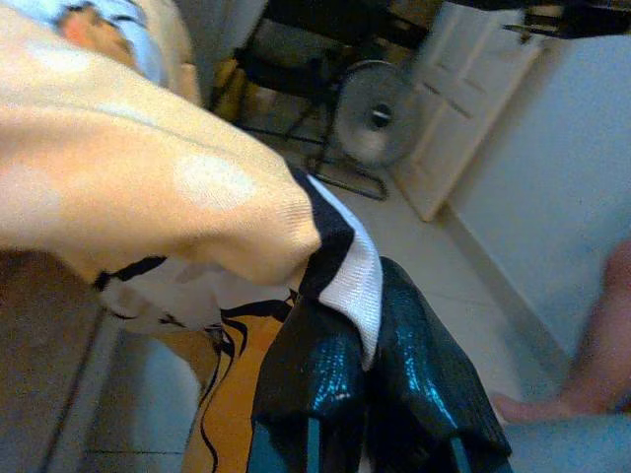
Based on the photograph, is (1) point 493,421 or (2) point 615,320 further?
(2) point 615,320

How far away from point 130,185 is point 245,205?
2.1 centimetres

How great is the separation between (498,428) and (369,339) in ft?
0.074

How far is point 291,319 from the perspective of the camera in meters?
0.066

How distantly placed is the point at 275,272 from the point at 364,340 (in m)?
0.019

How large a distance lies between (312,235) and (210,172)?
0.020 m

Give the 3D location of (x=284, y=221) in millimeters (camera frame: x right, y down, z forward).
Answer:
(-5, -3, 67)

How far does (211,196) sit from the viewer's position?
6.7cm

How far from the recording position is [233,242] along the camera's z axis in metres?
0.068

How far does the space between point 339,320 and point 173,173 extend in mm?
38

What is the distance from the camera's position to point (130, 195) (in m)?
0.069

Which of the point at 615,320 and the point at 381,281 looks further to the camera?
the point at 615,320

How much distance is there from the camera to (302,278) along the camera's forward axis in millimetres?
69

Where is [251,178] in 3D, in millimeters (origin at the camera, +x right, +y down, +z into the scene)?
(-11, -10, 68)

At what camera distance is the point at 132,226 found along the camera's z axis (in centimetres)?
7.0

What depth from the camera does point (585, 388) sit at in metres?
0.878

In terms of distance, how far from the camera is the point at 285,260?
0.068m

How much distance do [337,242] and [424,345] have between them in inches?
0.84

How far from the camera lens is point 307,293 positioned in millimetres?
66

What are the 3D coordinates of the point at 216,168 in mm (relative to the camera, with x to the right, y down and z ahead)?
(-17, -12, 69)
